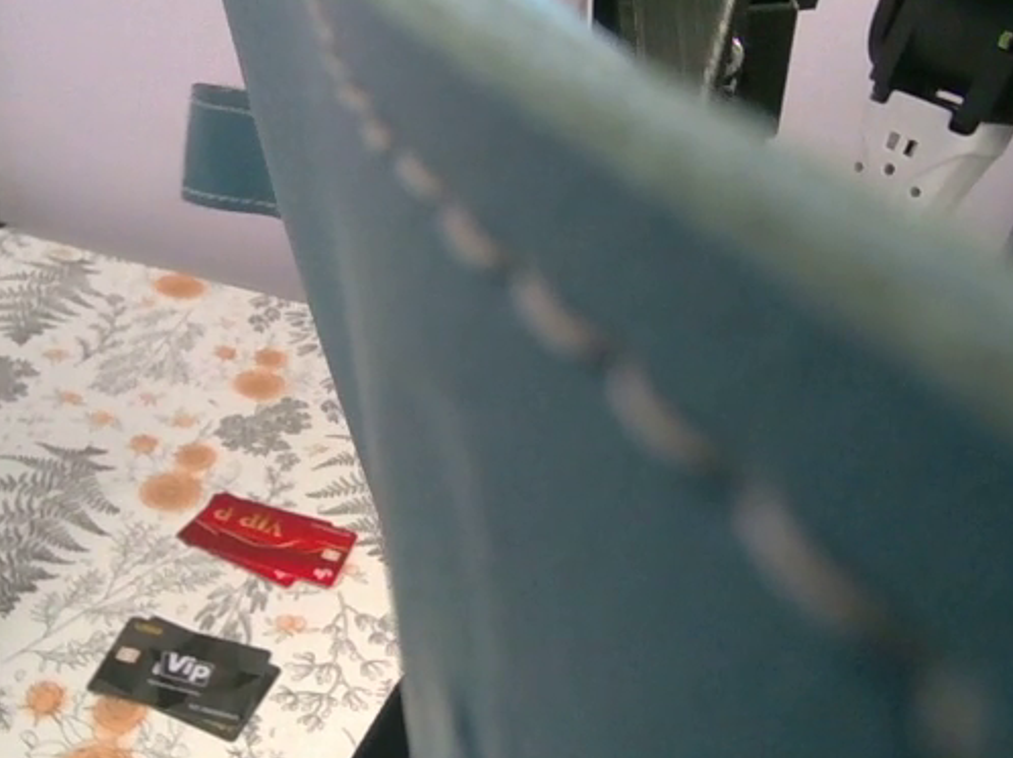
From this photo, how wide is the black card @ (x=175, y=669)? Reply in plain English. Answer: From the image, the width of the black card @ (x=175, y=669) is estimated at 1.9 in.
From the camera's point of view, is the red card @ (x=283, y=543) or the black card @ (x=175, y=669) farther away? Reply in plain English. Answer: In terms of distance to the camera, between the black card @ (x=175, y=669) and the red card @ (x=283, y=543) the larger belongs to the red card.
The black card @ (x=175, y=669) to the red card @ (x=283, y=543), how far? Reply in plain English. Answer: The 3D distance between the black card @ (x=175, y=669) and the red card @ (x=283, y=543) comes to 4.6 in.
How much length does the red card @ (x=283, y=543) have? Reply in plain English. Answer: The actual length of the red card @ (x=283, y=543) is close to 4.1 in.
